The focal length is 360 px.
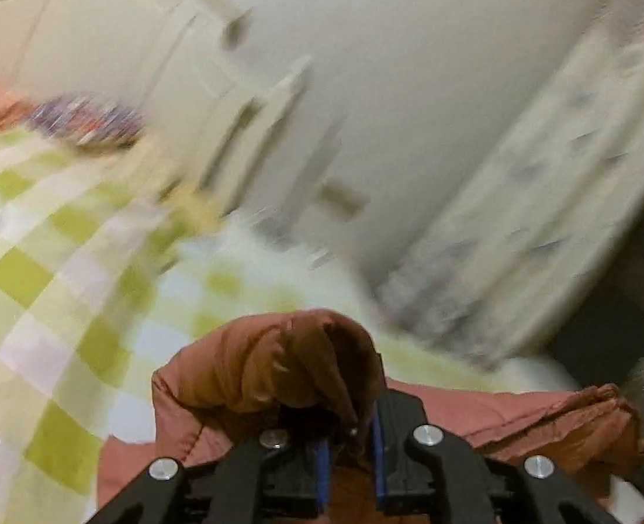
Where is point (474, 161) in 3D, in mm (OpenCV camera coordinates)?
(617, -421, 1345)

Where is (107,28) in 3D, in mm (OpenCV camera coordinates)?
(-768, -822, 899)

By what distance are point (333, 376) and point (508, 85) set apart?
156.0 cm

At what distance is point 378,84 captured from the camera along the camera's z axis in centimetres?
118.2

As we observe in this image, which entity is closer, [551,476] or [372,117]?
[551,476]

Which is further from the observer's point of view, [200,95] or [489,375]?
[200,95]

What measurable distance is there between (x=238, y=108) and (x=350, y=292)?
2.388 ft

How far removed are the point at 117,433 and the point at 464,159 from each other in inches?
56.86

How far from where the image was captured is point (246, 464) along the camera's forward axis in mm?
71

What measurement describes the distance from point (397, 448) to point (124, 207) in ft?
1.482

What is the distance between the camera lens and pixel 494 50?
1147 millimetres

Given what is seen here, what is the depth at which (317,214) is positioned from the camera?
136.4 centimetres

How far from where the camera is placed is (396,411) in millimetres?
90

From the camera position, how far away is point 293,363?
82mm

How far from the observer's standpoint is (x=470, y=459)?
0.221 feet

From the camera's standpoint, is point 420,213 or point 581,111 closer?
point 581,111

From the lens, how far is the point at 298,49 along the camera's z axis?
109.2cm
